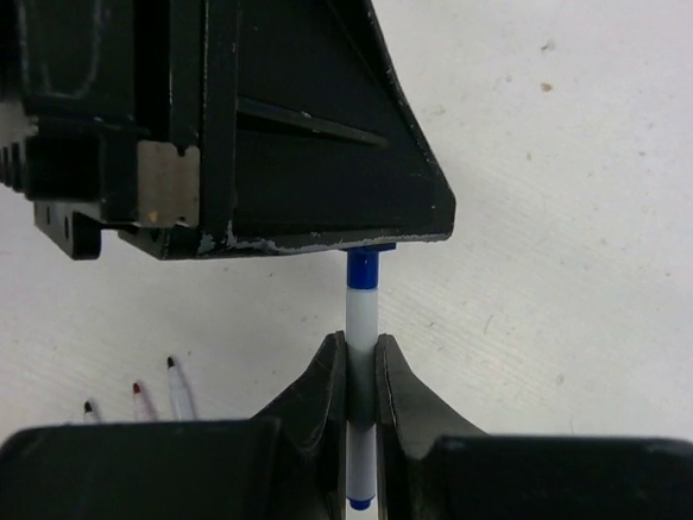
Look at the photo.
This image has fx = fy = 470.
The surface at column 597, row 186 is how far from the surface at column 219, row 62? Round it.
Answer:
approximately 27 cm
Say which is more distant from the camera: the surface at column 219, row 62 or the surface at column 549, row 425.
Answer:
the surface at column 549, row 425
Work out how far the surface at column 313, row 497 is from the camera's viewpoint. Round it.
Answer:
approximately 6 cm
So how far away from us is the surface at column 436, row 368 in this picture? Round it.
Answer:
approximately 25 cm
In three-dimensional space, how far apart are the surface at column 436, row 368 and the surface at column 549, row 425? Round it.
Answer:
approximately 7 cm
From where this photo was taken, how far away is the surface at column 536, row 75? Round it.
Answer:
approximately 28 cm
